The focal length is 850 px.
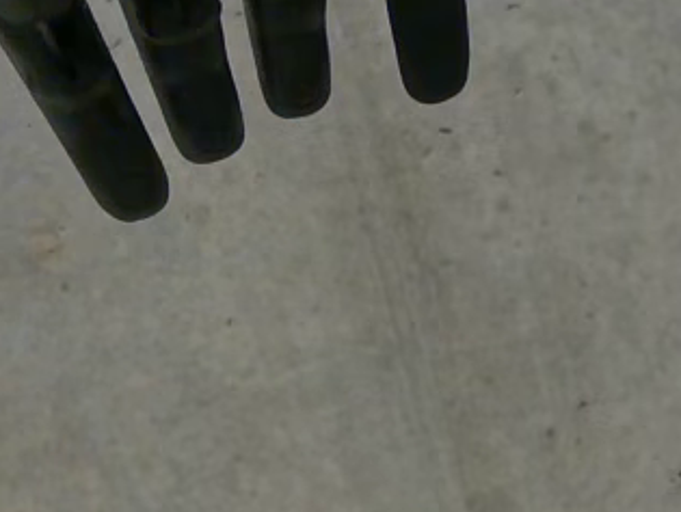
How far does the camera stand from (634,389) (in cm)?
72.9

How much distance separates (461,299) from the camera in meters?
0.713

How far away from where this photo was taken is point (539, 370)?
717mm

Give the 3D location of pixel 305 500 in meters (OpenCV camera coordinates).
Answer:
(-0.028, 0.197, 0.675)

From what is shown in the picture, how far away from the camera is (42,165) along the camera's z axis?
67.3 centimetres

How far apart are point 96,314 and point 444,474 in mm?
304

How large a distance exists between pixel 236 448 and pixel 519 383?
0.798 feet

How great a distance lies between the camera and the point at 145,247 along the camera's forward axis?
2.223 ft

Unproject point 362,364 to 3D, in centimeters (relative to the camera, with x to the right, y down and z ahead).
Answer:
(1.8, 8.9, 69.4)

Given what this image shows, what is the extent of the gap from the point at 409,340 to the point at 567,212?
18.1cm

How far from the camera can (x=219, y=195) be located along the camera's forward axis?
69.1cm

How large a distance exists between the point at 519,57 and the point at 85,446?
1.565 ft

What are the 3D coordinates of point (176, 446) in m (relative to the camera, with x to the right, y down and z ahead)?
(-0.127, 0.148, 0.664)

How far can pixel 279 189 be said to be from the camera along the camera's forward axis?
69.9cm

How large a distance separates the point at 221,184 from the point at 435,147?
178 millimetres

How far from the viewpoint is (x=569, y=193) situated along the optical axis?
0.737 meters

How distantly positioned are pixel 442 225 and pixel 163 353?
0.812 ft

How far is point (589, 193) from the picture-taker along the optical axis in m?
0.740
